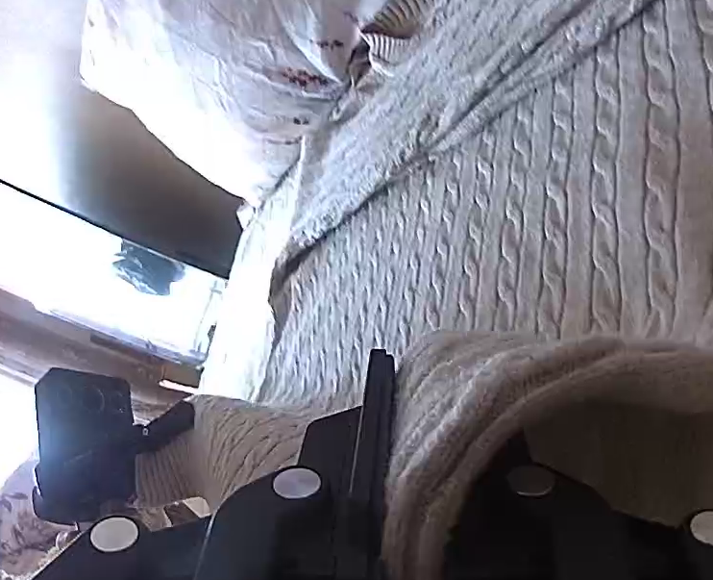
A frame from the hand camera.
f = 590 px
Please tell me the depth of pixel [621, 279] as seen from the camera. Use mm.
about 164 millimeters
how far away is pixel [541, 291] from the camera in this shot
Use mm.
about 200 millimeters
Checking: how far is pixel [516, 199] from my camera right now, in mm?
about 231 millimeters
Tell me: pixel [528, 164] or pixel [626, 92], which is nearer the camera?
pixel [626, 92]
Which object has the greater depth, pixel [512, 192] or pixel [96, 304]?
pixel [96, 304]
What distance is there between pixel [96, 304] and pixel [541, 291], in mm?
about 2868 millimeters
